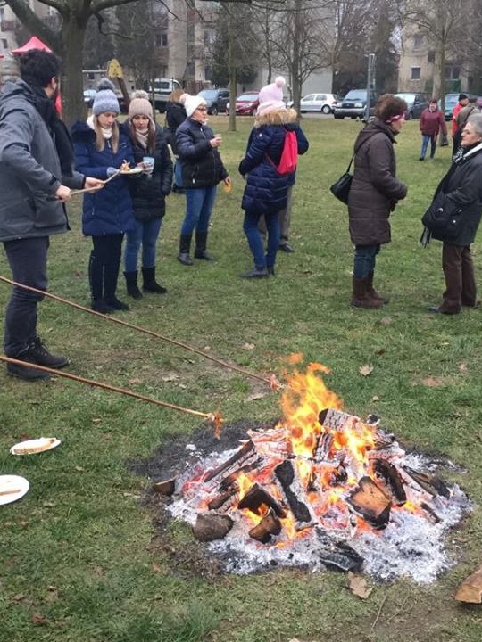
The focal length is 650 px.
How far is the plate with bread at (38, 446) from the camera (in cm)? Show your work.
Endpoints: (9, 450), (60, 442)
True size ≈ 35.4 cm
Apparent size = √((60 - 9)² + (450 - 442)²) = 52 px
Depth = focal length × true size / apparent size = 650 × 35.4 / 52 = 442.5 cm
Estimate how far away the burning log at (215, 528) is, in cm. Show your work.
Endpoints: (192, 526), (232, 526)
True size ≈ 22.1 cm
Apparent size = 232 - 192 = 40 px
Depth = focal length × true size / apparent size = 650 × 22.1 / 40 = 359.1 cm
